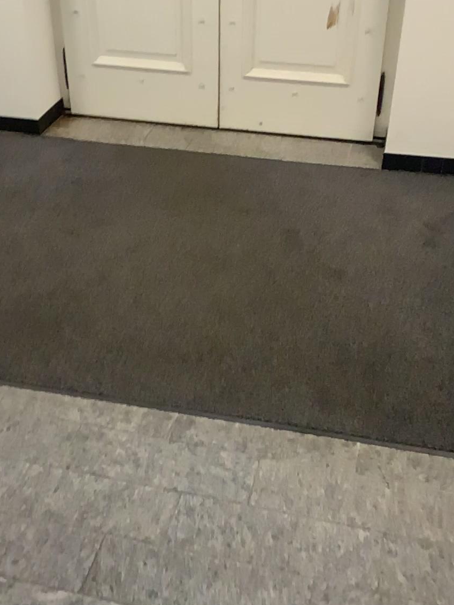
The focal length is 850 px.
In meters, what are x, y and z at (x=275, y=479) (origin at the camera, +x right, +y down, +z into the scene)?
(0.15, 0.54, 2.65)

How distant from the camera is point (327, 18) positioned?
4262mm

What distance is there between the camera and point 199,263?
3646 mm

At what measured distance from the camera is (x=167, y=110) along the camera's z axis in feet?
15.5

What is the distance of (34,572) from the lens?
236 centimetres

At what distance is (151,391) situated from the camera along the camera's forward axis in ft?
9.77

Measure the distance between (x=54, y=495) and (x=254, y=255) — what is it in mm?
1517

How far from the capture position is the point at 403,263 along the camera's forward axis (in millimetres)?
3652

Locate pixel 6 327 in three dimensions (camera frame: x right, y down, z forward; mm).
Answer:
(-844, 95, 3252)

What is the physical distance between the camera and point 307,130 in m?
4.61

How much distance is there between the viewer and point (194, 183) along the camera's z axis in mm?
4282

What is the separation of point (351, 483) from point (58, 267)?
1622 millimetres

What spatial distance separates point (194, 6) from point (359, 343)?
2165 millimetres

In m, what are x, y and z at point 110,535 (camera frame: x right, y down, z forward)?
(-0.33, 0.67, 2.46)

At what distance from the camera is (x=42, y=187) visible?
4.21 metres

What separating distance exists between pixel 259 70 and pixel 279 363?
2.01m

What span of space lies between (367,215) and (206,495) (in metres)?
1.87
